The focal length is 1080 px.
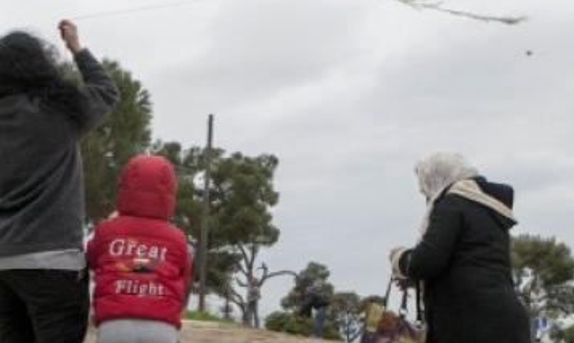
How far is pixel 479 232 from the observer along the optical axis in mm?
3845

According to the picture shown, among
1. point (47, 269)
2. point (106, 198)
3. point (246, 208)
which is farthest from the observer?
point (246, 208)

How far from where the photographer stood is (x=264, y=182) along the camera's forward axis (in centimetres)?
4229

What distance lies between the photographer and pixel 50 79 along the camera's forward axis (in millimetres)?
3886

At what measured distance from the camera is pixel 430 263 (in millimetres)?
3776

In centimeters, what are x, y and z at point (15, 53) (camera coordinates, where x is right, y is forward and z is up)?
(-97, 389, 42)

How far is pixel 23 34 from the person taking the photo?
394 centimetres

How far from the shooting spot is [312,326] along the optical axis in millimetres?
24007

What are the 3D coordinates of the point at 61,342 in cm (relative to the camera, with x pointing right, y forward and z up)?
(-77, 369, -58)

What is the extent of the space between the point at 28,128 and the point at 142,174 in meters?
0.45

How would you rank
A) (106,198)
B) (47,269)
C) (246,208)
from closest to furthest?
(47,269), (106,198), (246,208)

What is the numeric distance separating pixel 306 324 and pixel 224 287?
17728 millimetres

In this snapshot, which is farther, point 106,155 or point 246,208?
point 246,208

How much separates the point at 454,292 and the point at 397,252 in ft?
0.84

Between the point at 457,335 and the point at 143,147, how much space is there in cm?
2029

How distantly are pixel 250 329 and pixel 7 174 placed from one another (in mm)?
17205

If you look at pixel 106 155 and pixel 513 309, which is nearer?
pixel 513 309

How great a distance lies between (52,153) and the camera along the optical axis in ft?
12.5

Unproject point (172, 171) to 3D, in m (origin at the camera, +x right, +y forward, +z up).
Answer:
(-0.41, 3.85, 0.00)

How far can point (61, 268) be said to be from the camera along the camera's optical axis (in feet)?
12.1

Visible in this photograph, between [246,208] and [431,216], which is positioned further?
[246,208]

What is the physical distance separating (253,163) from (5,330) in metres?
38.9

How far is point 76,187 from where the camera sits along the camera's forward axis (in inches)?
153
